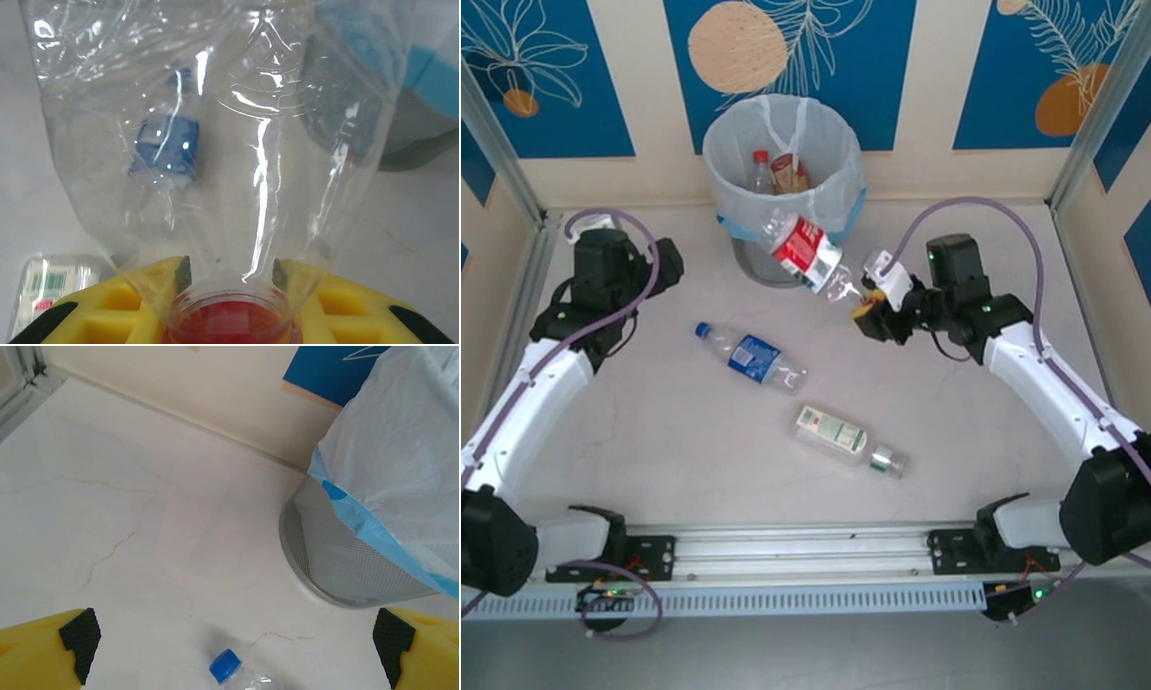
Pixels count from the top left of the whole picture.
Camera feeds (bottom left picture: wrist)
Quick check: width of the blue cap at [226, 665]? Tell me briefly.
Answer:
Edge to edge, the blue cap at [226, 665] spans 30 millimetres.
Let me know the depth of the blue cap at [226, 665]. Tell me briefly.
Answer:
The depth of the blue cap at [226, 665] is 280 millimetres.
